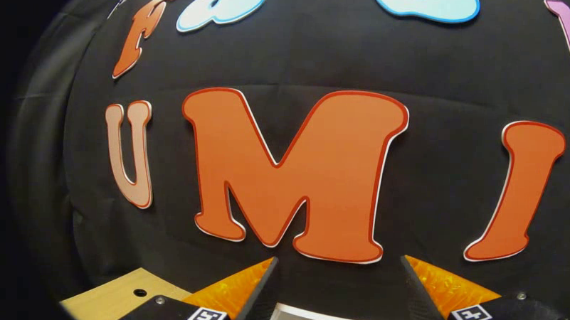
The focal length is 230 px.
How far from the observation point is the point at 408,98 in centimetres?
25.0

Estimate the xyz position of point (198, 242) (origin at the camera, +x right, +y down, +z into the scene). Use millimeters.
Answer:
(-199, 198, 447)

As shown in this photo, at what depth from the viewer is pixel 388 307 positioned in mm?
330

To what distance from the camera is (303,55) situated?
0.947 feet

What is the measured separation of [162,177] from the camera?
43.7cm

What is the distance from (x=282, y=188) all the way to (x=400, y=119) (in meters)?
0.20

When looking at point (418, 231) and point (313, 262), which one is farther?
point (313, 262)

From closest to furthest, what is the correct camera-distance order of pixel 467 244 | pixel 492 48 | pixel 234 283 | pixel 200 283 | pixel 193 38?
pixel 234 283 < pixel 492 48 < pixel 467 244 < pixel 193 38 < pixel 200 283

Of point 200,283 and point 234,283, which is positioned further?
point 200,283

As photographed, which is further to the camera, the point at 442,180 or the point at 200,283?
the point at 200,283

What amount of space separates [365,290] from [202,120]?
17.33 inches

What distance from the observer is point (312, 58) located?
285 mm

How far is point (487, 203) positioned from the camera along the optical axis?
0.23m

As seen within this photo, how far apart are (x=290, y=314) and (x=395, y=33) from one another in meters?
0.64

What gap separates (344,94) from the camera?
27.5cm

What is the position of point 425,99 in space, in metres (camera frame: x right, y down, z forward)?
(0.176, -0.091, 0.241)

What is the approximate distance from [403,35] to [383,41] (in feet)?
0.10

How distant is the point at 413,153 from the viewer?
26.1 cm

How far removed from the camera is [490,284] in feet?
0.80

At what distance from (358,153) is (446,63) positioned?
0.625 ft

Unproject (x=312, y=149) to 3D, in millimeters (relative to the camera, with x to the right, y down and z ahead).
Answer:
(36, -16, 300)

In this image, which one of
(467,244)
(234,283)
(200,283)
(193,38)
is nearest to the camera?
(234,283)

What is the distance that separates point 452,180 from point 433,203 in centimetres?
4.6
